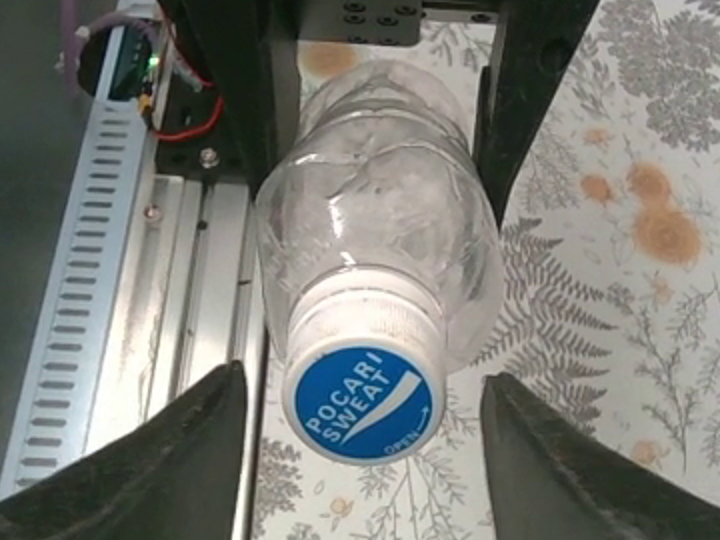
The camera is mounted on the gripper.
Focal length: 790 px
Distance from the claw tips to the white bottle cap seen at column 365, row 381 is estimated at 13 mm.
